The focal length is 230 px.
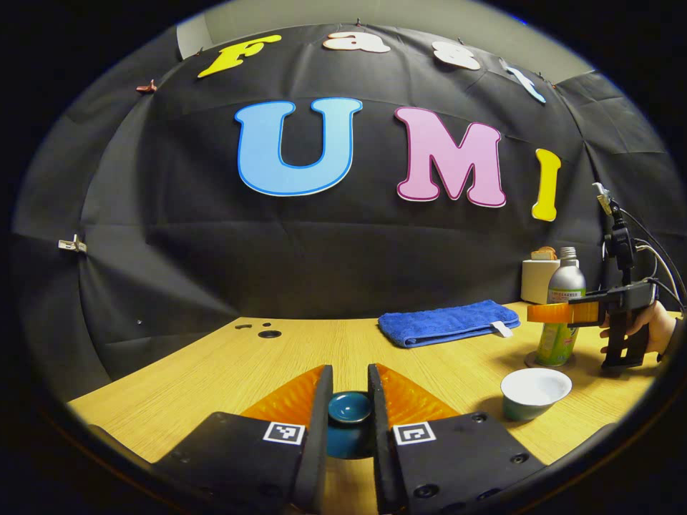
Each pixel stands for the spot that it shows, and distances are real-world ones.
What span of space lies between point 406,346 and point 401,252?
0.282 m

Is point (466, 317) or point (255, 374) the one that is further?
point (466, 317)

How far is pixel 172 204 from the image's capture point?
0.481 m

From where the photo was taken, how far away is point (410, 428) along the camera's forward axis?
0.192ft

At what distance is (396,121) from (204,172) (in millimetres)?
525

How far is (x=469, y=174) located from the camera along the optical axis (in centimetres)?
54.2

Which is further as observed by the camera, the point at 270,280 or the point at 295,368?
the point at 270,280

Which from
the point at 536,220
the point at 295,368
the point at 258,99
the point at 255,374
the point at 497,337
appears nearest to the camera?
the point at 255,374

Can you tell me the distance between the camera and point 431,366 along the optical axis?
306 millimetres

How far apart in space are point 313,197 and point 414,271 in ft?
1.122

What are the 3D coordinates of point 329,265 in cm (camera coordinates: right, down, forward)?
(-3.5, 2.4, 57.8)

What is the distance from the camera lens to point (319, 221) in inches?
21.57

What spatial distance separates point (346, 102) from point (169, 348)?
2.901ft

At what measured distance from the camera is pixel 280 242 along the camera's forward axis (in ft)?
1.809

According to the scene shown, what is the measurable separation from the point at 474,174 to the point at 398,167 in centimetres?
23.4

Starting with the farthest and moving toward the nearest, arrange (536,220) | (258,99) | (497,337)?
(536,220) → (258,99) → (497,337)

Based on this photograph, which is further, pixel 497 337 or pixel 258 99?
pixel 258 99

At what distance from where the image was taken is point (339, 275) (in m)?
0.586

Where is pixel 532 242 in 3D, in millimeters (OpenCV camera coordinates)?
(670, -67, 607)

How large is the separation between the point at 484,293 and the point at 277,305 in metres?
0.636

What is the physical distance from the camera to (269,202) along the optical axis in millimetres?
522

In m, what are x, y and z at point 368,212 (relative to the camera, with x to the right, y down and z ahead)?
(0.062, -0.128, 0.553)

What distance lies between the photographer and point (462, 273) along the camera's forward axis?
2.006 ft
